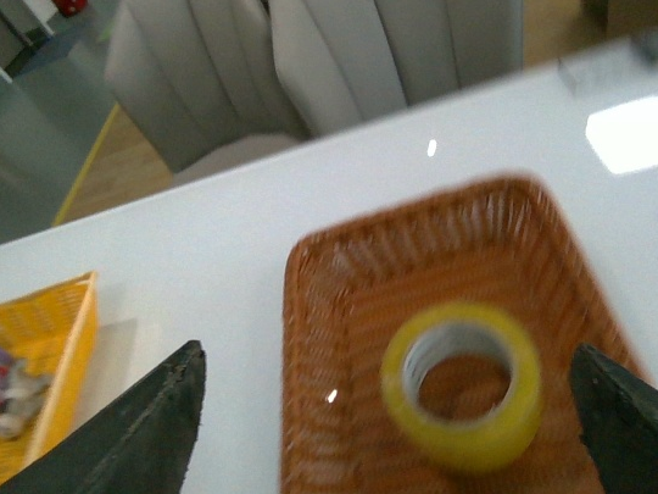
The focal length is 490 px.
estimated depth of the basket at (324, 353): 43 centimetres
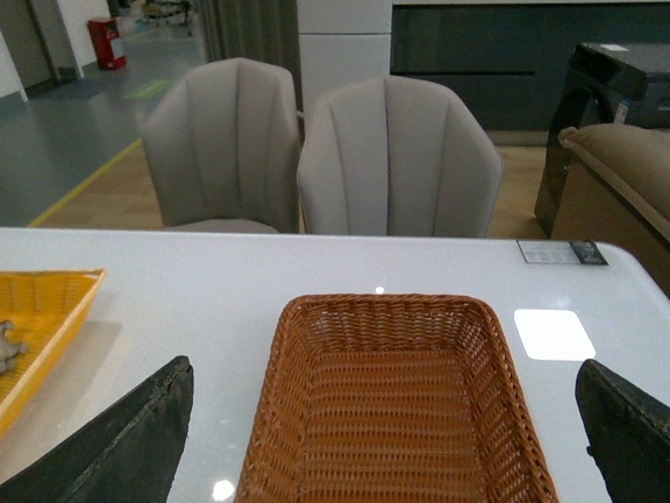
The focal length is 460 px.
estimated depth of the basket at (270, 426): 41 centimetres
